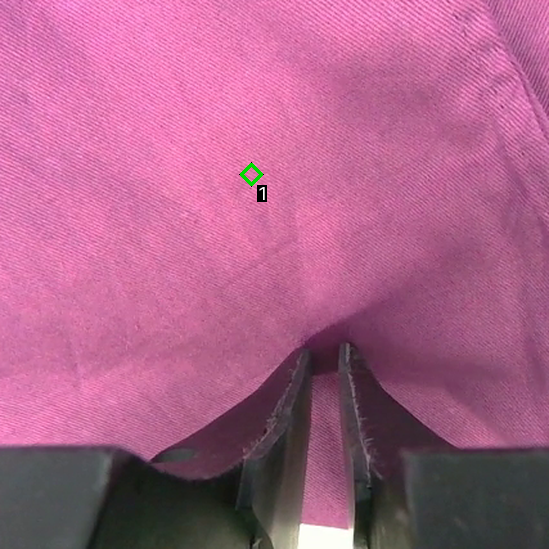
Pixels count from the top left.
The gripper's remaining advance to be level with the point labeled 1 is 3 cm.
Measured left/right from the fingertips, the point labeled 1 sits 2 cm left.
